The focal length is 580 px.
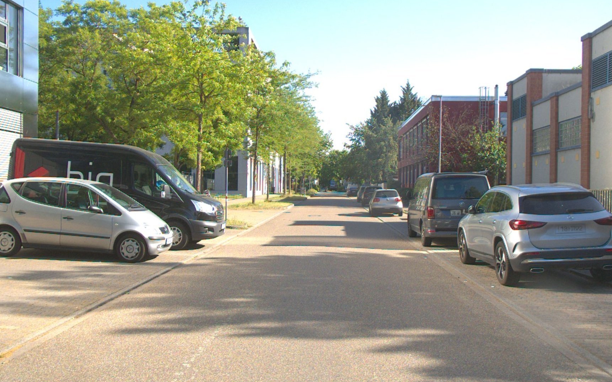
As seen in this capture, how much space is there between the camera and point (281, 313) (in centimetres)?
694

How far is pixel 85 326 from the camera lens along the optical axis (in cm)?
642

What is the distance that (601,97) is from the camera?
18.3 meters

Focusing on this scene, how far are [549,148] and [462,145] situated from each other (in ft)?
85.4

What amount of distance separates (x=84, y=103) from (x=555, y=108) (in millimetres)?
21589

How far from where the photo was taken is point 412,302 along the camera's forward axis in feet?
25.8

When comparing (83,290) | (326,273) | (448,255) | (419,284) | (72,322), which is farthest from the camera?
(448,255)

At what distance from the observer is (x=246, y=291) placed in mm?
8474

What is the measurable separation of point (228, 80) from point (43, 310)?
16.5 metres

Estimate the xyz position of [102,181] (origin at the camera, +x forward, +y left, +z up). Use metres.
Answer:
(12.78, 4.52, 0.20)

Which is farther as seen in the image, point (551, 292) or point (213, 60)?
point (213, 60)

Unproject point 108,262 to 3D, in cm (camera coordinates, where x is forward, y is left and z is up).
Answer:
(1140, 392, -135)

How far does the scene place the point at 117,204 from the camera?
11801 mm

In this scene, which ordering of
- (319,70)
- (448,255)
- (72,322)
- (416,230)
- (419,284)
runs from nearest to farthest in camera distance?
1. (72,322)
2. (419,284)
3. (448,255)
4. (416,230)
5. (319,70)

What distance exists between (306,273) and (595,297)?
4.54 meters

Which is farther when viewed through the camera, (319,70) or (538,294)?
(319,70)

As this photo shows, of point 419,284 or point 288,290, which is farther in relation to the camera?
point 419,284

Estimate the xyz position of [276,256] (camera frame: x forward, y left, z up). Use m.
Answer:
(12.49, 0.65, -1.37)

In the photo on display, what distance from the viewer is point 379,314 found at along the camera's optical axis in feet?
23.2

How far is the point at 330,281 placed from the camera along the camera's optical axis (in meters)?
9.34

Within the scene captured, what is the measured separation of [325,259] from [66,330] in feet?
21.4

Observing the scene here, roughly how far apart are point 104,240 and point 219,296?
4654 mm

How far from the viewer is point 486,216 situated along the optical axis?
1082 centimetres
